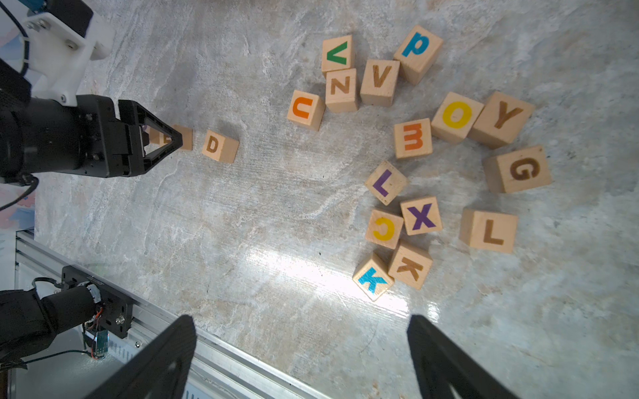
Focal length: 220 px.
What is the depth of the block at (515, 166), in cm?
16.4
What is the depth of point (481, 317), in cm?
21.6
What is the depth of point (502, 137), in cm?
17.9
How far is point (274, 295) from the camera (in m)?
0.294
